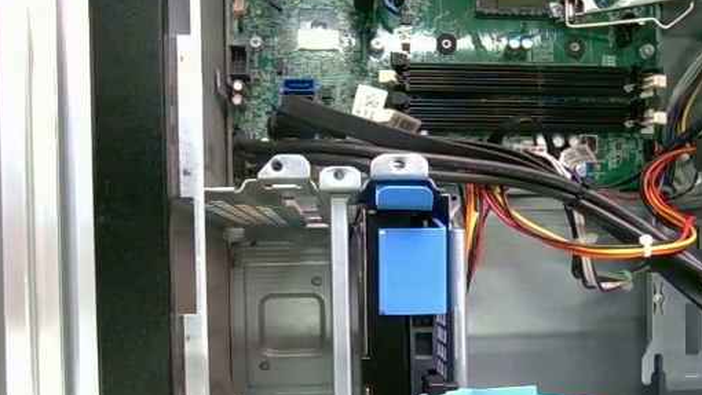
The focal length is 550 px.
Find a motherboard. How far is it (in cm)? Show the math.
Location: (448, 29)
Edges: (230, 34), (651, 68)
Span in pixels = sqrt((651 - 230)**2 + (68 - 34)**2) = 422 px
Physical span ~ 24.0 cm
Distance from the camera = focal length * physical span / span in pixels = 550 * 24.0 / 422 = 31.3 cm
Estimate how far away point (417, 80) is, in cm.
29.7
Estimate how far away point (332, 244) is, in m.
0.168
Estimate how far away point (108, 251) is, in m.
0.141
